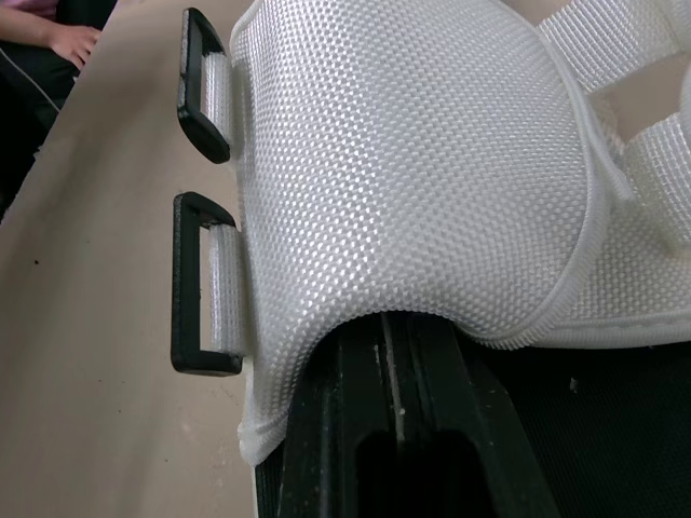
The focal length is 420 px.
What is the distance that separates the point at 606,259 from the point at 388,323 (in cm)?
5.9

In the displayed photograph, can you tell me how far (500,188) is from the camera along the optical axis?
0.075 meters

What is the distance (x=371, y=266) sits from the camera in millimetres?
63

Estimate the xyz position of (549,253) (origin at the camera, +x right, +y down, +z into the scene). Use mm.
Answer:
(36, -1, 75)

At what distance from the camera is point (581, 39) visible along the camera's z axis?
121mm

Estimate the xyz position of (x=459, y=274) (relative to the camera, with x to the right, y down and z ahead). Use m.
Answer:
(0.018, 0.003, 0.066)

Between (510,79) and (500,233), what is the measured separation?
0.152 feet

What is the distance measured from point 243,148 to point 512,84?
0.063 meters

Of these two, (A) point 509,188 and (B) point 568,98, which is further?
(B) point 568,98

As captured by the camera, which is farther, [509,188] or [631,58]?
[631,58]

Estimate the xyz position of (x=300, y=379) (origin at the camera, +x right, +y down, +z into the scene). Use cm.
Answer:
(-0.7, 1.9, 6.7)

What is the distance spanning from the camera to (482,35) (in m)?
0.100

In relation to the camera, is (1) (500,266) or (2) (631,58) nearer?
(1) (500,266)

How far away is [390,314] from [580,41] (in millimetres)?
109

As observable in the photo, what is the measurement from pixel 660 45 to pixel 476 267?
0.100 meters

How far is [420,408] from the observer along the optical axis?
0.058 meters

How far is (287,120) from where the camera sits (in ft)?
0.280

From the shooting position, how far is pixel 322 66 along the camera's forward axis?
8.4 cm

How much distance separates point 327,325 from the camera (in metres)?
0.065

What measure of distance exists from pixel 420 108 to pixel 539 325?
0.046 meters

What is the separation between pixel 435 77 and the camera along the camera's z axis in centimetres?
8.4
